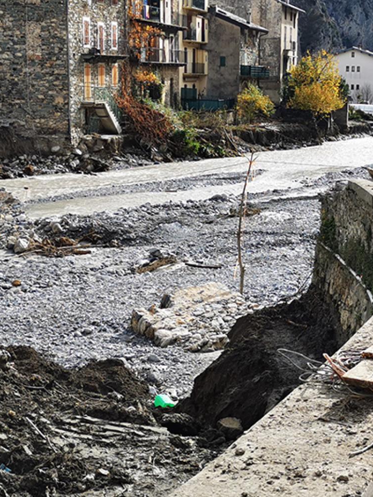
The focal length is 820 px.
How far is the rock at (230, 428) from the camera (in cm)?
763.3
